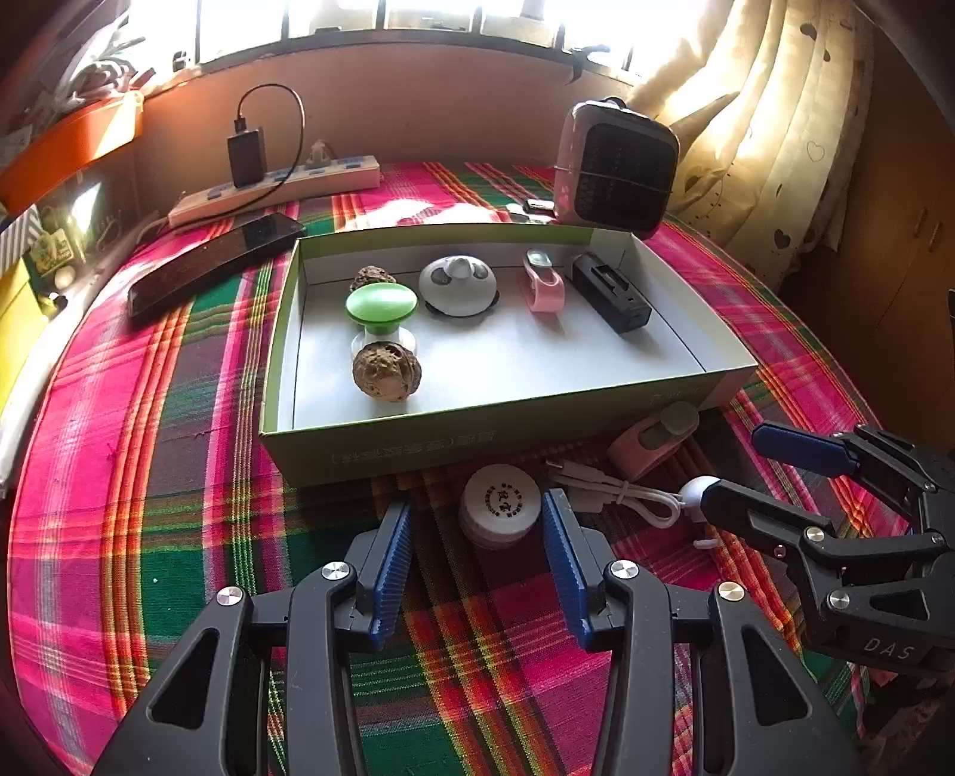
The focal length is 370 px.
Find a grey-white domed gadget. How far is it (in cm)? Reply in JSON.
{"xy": [458, 285], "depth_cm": 19.8}
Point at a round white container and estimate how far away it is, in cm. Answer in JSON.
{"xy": [500, 506], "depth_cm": 11.8}
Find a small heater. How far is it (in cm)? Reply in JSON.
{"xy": [615, 168], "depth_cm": 26.2}
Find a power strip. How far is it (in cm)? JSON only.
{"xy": [319, 181], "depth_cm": 31.8}
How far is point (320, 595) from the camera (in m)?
0.07
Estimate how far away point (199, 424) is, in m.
0.14
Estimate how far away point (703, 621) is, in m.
0.06
